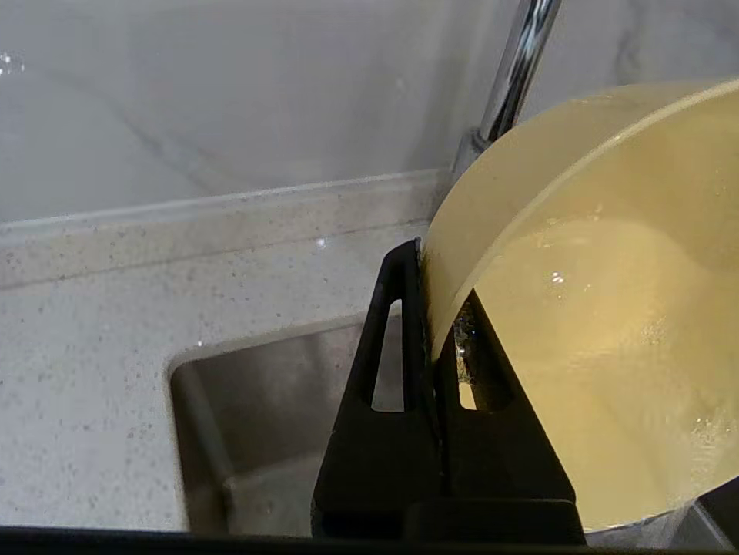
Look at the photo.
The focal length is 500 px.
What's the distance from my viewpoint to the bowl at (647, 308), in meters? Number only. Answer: 0.164
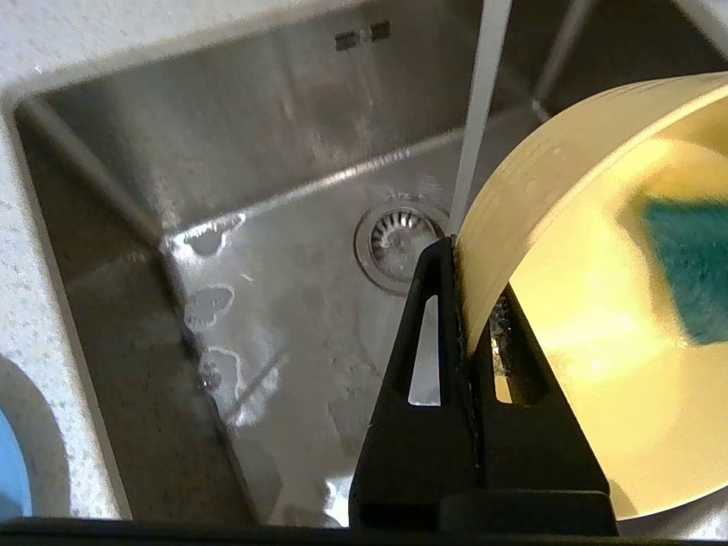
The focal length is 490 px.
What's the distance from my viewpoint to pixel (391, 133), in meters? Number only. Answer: 0.534
